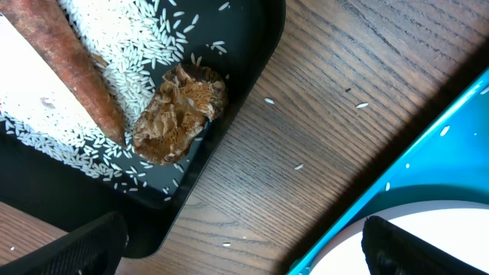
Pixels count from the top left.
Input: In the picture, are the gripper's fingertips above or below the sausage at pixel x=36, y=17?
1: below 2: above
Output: 1
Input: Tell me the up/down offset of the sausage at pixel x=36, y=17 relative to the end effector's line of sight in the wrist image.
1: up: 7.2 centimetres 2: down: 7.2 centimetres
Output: 1
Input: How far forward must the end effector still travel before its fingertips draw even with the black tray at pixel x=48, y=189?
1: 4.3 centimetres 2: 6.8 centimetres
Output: 2
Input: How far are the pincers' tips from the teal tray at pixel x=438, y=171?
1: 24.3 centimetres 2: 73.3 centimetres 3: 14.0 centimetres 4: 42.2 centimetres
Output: 3
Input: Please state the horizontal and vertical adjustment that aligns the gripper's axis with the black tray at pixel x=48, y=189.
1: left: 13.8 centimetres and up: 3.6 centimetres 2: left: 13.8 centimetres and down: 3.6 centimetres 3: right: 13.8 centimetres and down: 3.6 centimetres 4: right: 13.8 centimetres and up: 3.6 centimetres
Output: 2
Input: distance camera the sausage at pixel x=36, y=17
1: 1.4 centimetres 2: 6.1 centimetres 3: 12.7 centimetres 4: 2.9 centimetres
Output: 3
